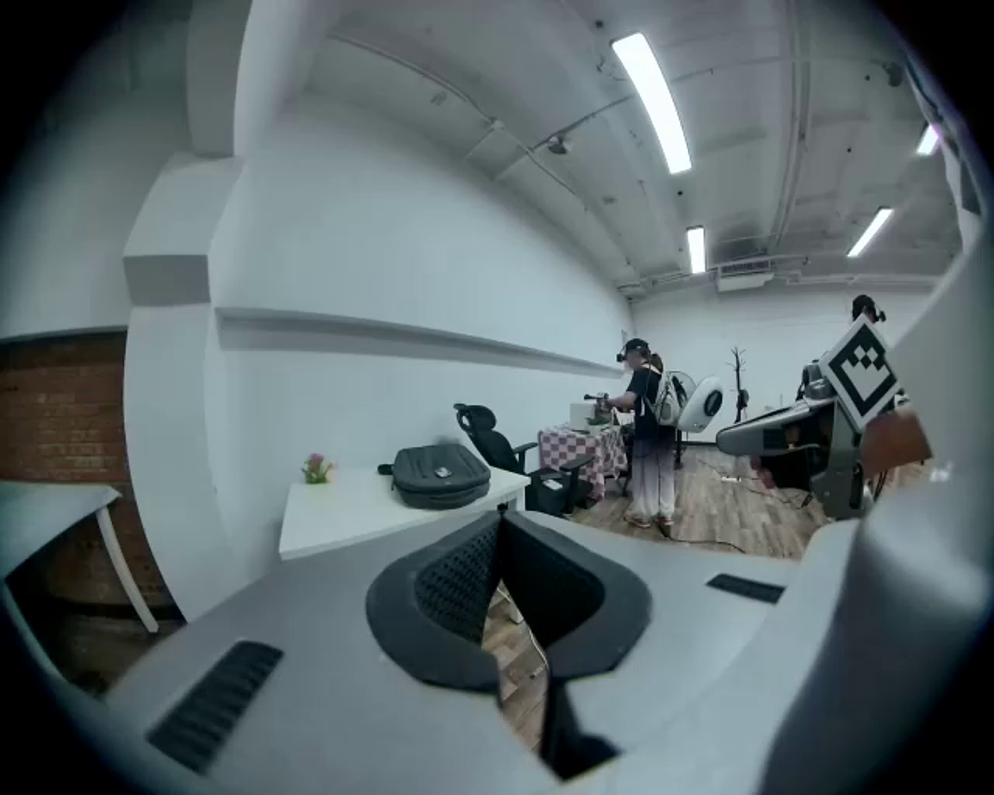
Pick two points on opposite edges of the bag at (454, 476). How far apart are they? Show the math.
Actual span ≈ 32.3 cm
Endpoints: (393, 476), (490, 476)
Span in the image = 490 - 393 = 97 px
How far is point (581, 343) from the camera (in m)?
2.75
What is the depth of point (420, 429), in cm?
141.8
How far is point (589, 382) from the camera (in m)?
3.20
